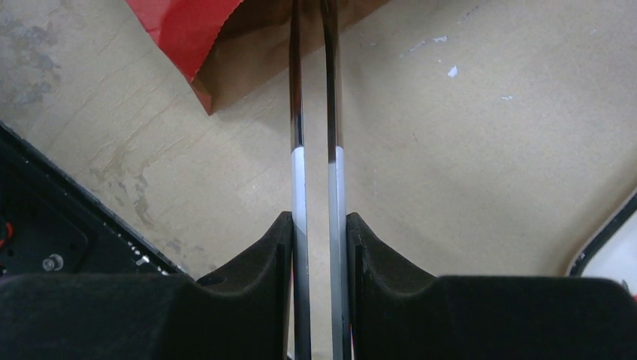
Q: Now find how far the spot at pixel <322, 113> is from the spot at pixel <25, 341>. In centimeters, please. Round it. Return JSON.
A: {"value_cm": 20}
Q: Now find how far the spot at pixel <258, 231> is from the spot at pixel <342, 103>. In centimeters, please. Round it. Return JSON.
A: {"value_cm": 11}
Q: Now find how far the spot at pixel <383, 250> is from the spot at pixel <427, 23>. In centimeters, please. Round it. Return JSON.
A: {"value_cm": 17}
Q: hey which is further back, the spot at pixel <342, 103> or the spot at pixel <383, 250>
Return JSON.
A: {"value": "spot at pixel <342, 103>"}
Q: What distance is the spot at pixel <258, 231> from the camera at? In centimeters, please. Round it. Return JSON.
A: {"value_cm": 24}
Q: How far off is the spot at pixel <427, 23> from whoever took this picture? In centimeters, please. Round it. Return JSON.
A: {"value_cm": 20}
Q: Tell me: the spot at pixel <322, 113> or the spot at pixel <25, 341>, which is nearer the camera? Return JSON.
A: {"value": "spot at pixel <25, 341>"}
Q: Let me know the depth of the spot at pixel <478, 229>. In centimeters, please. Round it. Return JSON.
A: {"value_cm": 21}
